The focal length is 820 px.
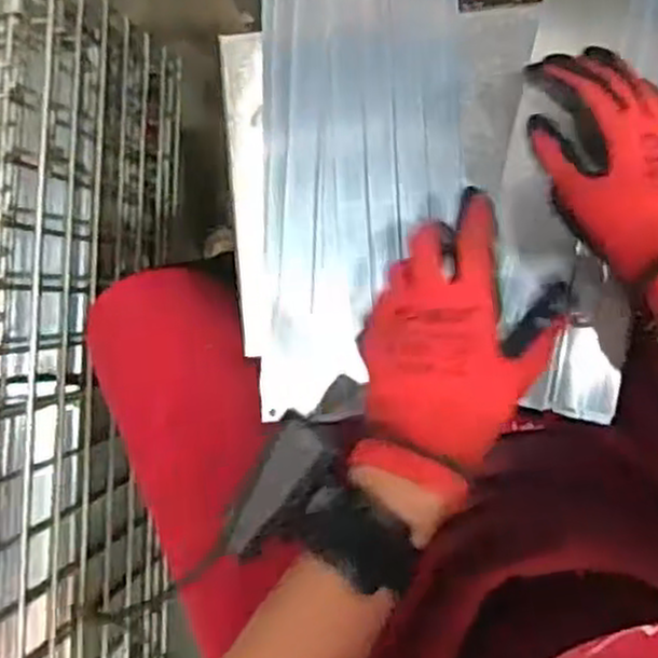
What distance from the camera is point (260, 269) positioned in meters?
0.567

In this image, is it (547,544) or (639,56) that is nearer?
(547,544)

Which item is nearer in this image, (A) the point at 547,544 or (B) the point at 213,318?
(A) the point at 547,544

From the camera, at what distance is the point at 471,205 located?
18.26 inches

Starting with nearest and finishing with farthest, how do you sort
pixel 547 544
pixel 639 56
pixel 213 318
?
pixel 547 544 < pixel 639 56 < pixel 213 318

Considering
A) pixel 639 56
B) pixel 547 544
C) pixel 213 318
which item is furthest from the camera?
pixel 213 318

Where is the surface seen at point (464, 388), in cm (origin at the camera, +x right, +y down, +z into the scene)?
(7.2, 3.0, 43.8)

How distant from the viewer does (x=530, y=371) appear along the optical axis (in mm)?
455

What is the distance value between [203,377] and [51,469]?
25.3 centimetres

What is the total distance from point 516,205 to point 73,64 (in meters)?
0.428

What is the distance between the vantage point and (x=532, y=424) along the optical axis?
55.7cm

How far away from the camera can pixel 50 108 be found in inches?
28.92

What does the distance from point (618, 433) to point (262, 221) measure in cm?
27.5

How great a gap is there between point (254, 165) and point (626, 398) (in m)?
0.297

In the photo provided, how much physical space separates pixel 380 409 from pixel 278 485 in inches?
2.50

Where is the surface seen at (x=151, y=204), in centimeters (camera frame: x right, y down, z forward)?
(-19.3, -14.2, 93.7)

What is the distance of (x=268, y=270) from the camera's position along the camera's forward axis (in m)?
0.565

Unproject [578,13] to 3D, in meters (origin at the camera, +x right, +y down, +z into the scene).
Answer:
(0.177, -0.223, 0.542)

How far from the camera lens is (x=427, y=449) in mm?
440

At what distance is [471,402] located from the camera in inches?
17.20

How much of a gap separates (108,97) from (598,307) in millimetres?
530

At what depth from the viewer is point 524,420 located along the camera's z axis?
554mm
